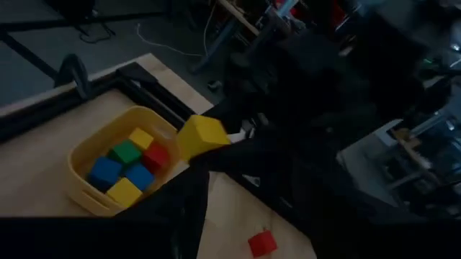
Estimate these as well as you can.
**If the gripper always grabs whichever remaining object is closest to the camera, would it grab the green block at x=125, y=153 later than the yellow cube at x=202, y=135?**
yes

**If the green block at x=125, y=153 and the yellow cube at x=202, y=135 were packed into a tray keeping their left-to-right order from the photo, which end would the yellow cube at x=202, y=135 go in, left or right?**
right

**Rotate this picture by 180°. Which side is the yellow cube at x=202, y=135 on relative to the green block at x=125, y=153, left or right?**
left

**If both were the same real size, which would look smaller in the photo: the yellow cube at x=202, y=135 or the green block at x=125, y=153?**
the green block

